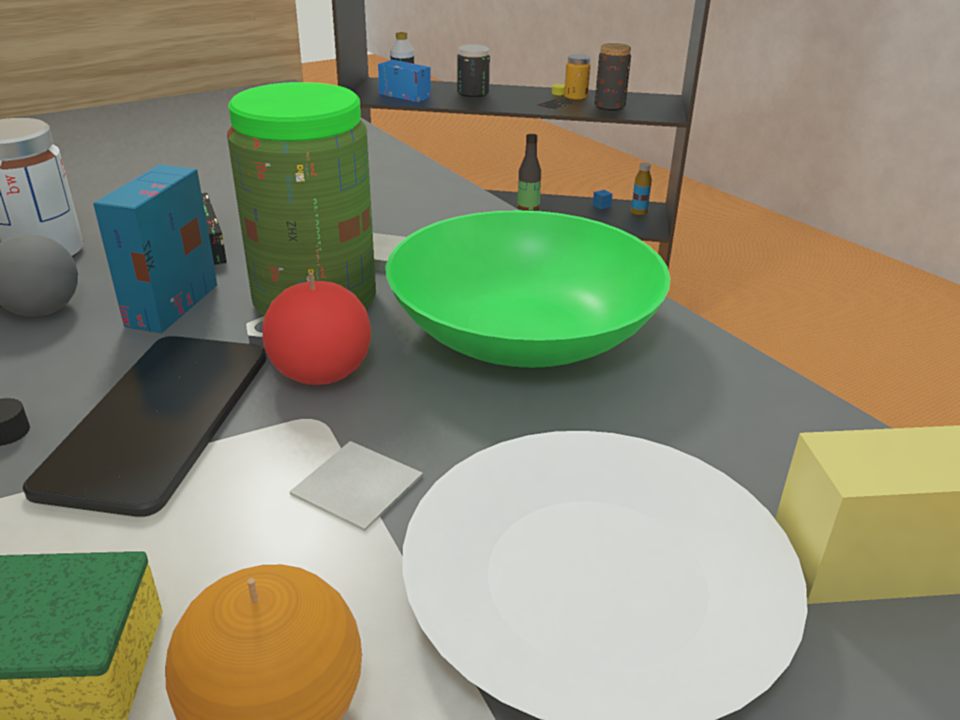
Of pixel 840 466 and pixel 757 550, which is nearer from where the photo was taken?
pixel 840 466

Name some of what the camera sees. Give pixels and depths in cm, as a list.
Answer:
- bowl (527, 285): 62.1 cm
- tile (356, 485): 43.9 cm

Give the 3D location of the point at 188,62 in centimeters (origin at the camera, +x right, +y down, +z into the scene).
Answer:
(-36.1, -36.9, 103.5)

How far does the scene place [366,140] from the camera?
54.1cm

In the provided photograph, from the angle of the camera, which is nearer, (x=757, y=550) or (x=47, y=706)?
(x=47, y=706)

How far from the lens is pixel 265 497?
1.421 feet

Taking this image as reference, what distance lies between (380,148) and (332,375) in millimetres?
457

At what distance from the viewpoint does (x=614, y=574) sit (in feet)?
1.272

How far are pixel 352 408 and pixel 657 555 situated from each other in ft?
0.660

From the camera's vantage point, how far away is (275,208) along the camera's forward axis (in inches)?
20.64

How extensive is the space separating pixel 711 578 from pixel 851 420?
174mm

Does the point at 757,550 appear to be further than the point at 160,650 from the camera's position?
Yes

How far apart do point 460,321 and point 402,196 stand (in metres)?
0.244

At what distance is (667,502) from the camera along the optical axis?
0.422m

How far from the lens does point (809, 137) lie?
2.921 m

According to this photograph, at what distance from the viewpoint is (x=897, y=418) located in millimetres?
2052

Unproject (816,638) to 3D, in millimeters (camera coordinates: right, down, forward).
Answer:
(147, 122, 364)

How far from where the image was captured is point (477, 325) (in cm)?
57.6
